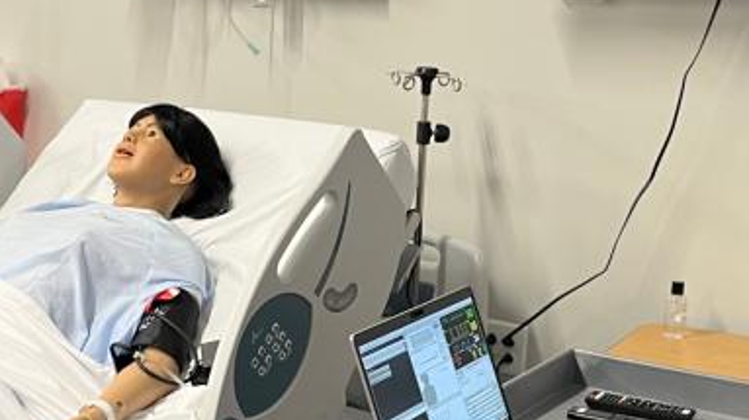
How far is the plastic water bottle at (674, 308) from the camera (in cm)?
304.1
